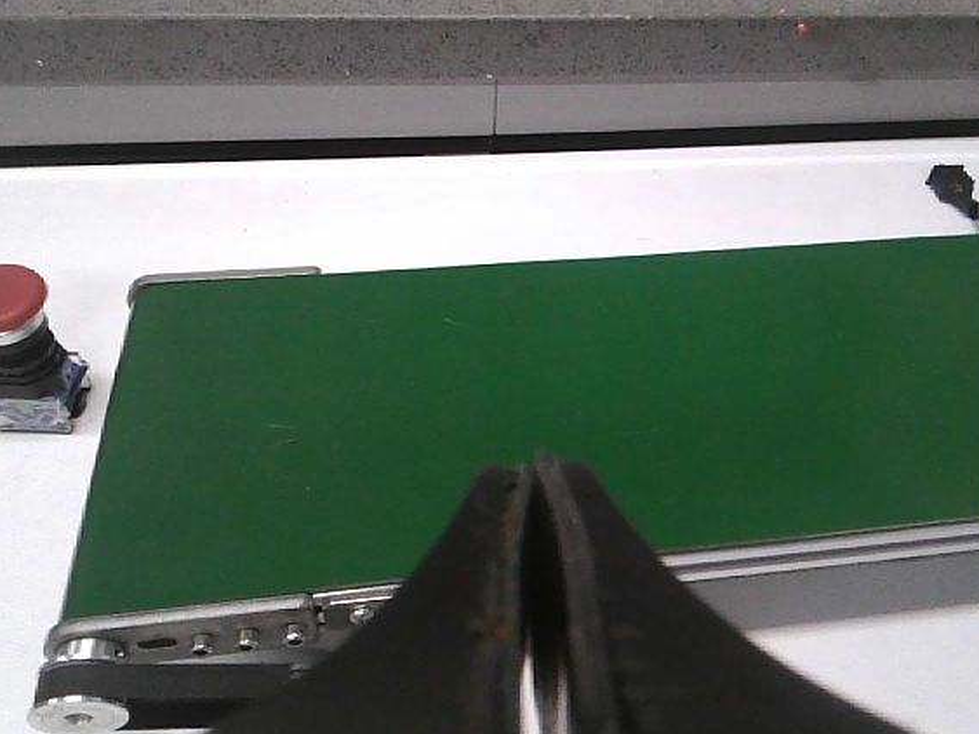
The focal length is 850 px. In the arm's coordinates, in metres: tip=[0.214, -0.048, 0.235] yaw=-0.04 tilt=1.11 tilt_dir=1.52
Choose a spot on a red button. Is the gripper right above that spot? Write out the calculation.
Red button: pixel (6, 291)
Where the gripper would land: below the picture
Gap right in the picture ≈ -0.204 m
Gap up in the picture ≈ 0.196 m
Picture right, in the arm's axes = (cos(yaw), sin(yaw)) = (cos(-0.04), sin(-0.04)) = (0.999, -0.040)
Picture up, in the arm's axes = (-sin(yaw), cos(yaw)) = (0.040, 0.999)
Move = gap right × picture right + gap up × picture up = -0.204 × (0.999, -0.040) + 0.196 × (0.040, 0.999) = (-0.196, 0.204) m
Goal = tip + move = (0.214, -0.048) + (-0.196, 0.204) = (0.018, 0.156) m
Length of the move = √((-0.196)² + 0.204²) = 0.283 m
Lined up (within 0.02 m)? 0.283 ≥ 0.02, so no
